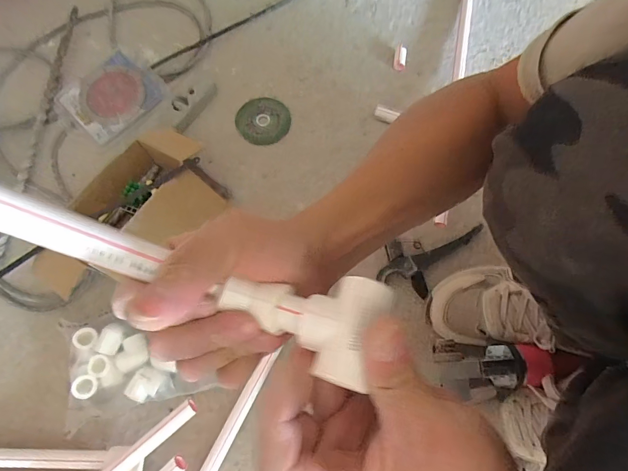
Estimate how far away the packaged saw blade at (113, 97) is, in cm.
63.4
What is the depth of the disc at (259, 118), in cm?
64.3
